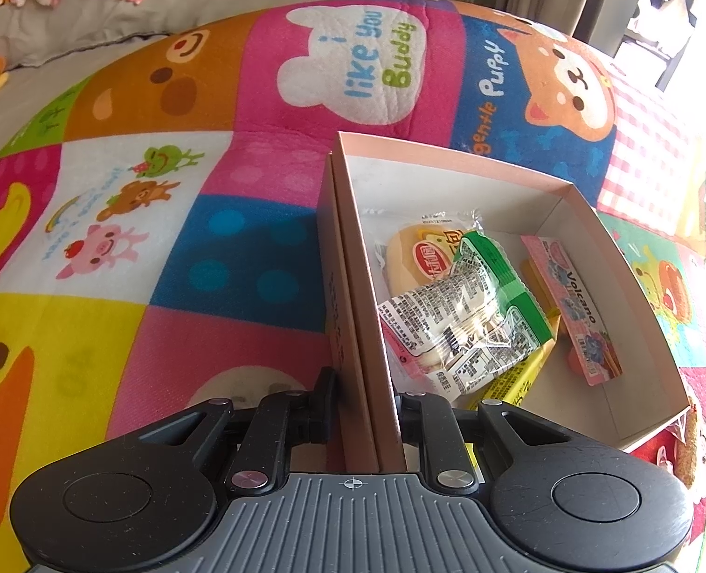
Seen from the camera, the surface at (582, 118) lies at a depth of 282 mm.
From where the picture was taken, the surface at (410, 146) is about 202 mm away.
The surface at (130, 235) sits 198 mm from the camera.
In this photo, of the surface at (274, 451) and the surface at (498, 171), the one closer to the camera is the surface at (274, 451).
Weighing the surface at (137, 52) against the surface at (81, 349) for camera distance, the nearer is the surface at (81, 349).
